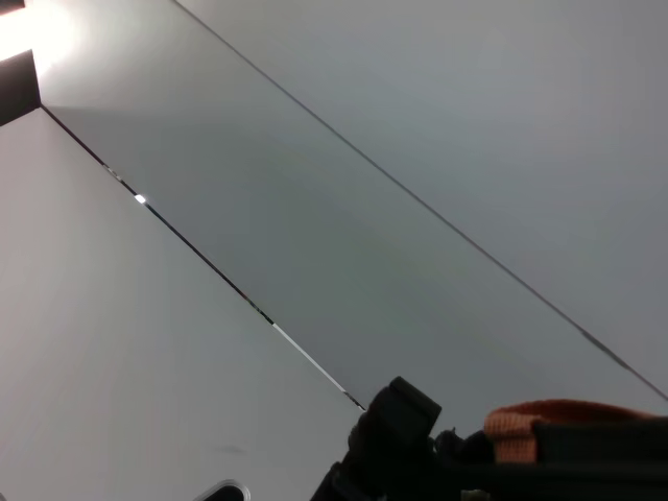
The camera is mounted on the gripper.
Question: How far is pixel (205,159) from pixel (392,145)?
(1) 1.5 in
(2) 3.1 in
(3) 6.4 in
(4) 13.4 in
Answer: 4

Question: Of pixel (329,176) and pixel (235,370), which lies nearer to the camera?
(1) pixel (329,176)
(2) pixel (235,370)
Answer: 1

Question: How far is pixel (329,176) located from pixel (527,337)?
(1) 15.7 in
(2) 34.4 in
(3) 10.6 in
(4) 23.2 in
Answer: 3

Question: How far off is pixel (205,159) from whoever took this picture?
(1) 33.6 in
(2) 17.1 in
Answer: 1

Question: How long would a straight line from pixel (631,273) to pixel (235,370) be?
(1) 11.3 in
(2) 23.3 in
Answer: 2

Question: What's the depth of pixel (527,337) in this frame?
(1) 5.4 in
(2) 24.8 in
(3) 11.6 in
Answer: 2

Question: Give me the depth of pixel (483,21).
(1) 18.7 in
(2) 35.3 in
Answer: 1

